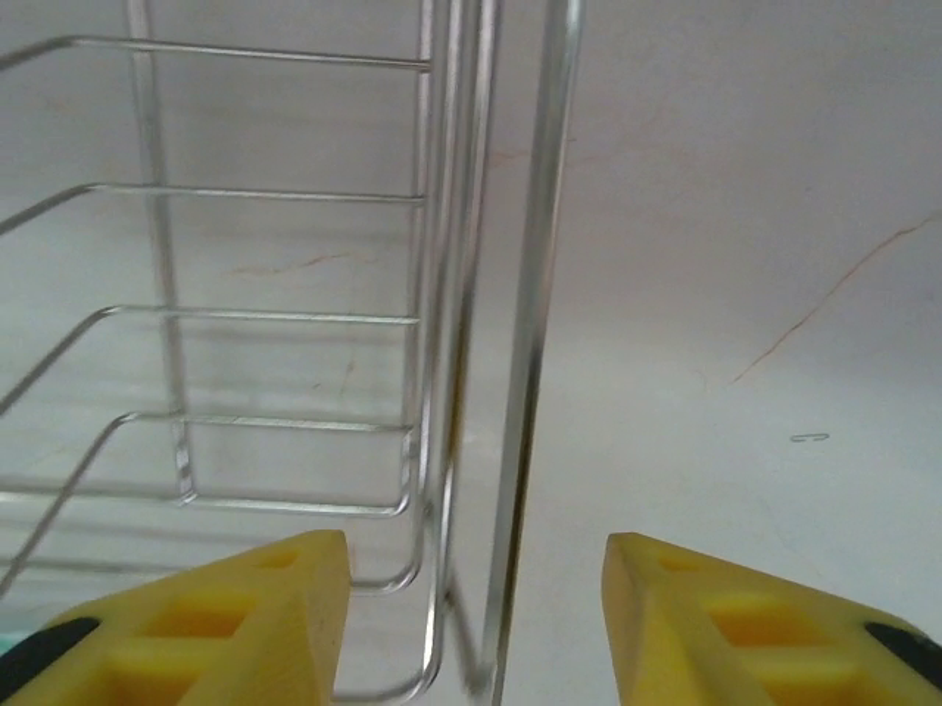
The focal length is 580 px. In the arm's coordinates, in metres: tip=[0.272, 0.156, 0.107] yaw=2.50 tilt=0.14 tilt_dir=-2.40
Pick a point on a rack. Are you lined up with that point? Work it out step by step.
Rack: at (452, 65)
Spot straight below the gripper: (467, 365)
Gap right in the image ≈ -0.005 m
Gap up in the image ≈ 0.085 m
Image right, in the arm's axes = (cos(yaw), sin(yaw)) = (cos(2.50), sin(2.50)) = (-0.801, 0.598)
Image up, in the arm's axes = (-sin(yaw), cos(yaw)) = (-0.598, -0.801)
Move = gap right × image right + gap up × image up = -0.005 × (-0.801, 0.598) + 0.085 × (-0.598, -0.801) = (-0.047, -0.071) m
New position = tip + move = (0.272, 0.156) + (-0.047, -0.071) = (0.225, 0.085) m
Length of the move = √((-0.047)² + (-0.071)²) = 0.085 m
Lined up (within 0.02 m)? 0.085 ≥ 0.02, so no
